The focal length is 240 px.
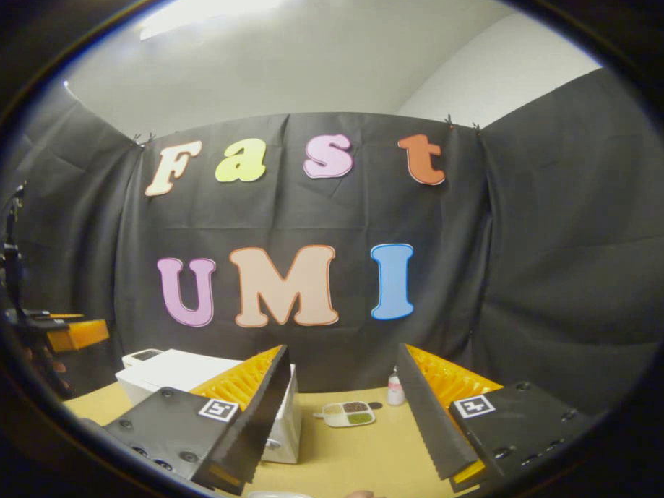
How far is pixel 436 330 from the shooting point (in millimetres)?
817

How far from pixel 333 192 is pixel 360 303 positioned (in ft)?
1.58

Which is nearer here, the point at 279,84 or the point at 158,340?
the point at 158,340

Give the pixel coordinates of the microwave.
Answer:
(198,371)

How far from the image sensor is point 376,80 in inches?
65.30

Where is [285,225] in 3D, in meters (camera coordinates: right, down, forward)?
(-0.169, -0.095, 0.825)

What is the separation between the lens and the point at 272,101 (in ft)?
6.28

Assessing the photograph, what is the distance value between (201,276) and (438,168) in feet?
3.58

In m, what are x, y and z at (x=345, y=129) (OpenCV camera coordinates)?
(0.052, -0.604, 0.905)

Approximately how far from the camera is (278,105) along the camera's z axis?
200.2cm

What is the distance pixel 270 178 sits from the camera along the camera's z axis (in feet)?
2.74

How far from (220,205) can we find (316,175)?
39.7 centimetres

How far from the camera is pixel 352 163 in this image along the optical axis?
0.88 metres

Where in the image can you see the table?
(348, 454)

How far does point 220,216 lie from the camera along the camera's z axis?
2.611ft

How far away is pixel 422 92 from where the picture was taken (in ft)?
5.28

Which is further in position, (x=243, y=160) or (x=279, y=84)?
(x=279, y=84)

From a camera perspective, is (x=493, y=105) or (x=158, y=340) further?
(x=493, y=105)

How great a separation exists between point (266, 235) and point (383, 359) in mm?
695
